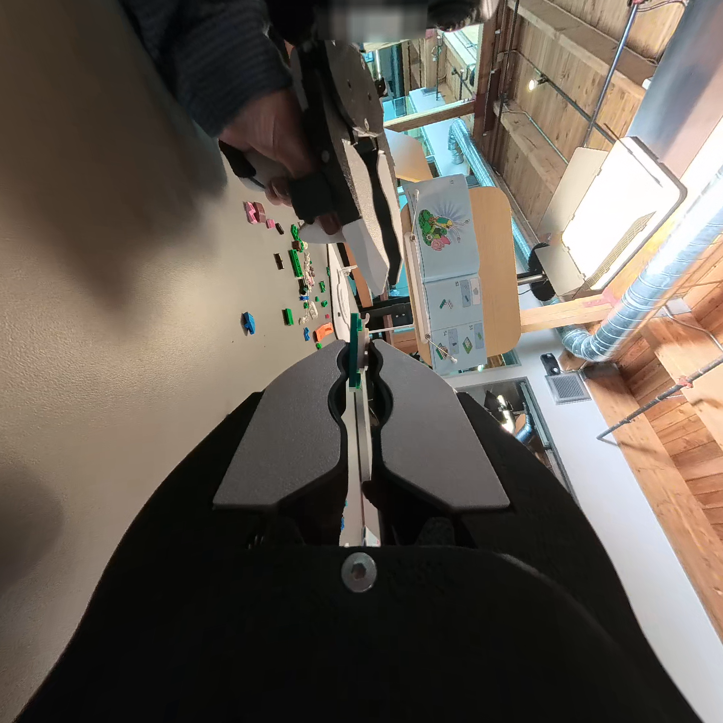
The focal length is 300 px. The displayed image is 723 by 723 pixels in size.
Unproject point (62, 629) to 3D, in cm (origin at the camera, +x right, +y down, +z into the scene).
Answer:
(-8.8, 7.9, 8.9)

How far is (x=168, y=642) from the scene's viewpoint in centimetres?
4.2

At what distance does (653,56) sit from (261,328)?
14.826 ft

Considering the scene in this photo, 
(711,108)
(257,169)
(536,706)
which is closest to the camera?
(536,706)

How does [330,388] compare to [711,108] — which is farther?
[711,108]

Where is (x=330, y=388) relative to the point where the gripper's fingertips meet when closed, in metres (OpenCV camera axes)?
(-0.010, 0.018, -0.049)

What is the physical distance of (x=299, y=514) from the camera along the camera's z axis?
0.068 meters

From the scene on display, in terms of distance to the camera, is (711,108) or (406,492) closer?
(406,492)

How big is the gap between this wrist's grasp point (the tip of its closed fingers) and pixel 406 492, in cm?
8.6

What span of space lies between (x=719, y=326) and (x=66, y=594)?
3.976 metres

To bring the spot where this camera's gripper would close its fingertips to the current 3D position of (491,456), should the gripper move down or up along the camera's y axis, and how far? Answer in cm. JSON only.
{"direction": "down", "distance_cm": 3.3}

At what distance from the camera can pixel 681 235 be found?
1.885m

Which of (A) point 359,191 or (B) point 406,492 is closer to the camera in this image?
(B) point 406,492

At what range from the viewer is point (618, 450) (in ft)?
11.334

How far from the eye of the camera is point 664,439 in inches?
129.80

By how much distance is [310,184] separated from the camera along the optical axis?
7.25 inches

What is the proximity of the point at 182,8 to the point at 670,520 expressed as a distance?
460.6 cm

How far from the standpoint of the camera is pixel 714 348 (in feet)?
8.366

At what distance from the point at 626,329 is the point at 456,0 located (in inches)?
128.51

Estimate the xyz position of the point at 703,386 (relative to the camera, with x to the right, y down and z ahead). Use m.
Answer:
(2.749, 0.201, 2.437)

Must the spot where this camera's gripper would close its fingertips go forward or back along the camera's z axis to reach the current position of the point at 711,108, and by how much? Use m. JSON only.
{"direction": "forward", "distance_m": 1.595}

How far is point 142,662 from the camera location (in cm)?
4.0

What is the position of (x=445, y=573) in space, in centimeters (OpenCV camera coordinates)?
(1.4, 3.4, 4.9)

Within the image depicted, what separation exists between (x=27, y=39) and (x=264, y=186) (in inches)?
4.90

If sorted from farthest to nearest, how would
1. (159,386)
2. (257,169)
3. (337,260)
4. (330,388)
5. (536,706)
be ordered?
1. (337,260)
2. (257,169)
3. (159,386)
4. (330,388)
5. (536,706)

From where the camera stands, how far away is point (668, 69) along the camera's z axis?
154.2 cm

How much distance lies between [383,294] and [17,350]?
184.2cm
